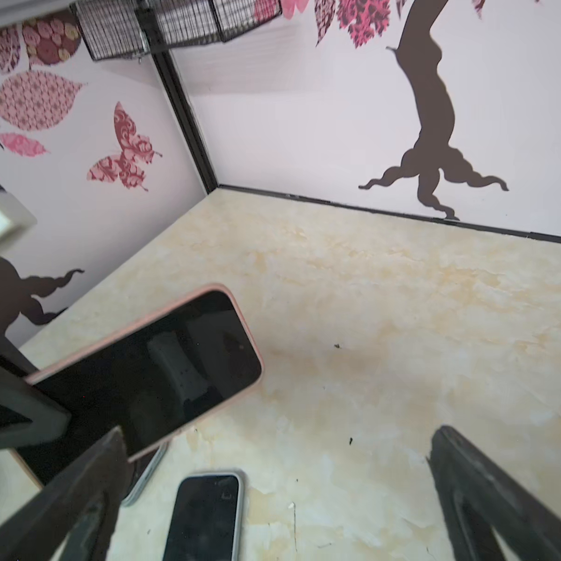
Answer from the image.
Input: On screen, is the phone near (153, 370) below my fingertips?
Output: No.
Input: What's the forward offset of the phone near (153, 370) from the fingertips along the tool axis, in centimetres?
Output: 8.4 cm more.
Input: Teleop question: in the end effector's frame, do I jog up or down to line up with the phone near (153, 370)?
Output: For pointing at the phone near (153, 370), the required vertical shift in gripper coordinates is down.
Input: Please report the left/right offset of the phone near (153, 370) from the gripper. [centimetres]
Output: 7.9 cm left to line up with the phone near (153, 370).
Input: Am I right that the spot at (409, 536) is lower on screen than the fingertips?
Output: Yes.
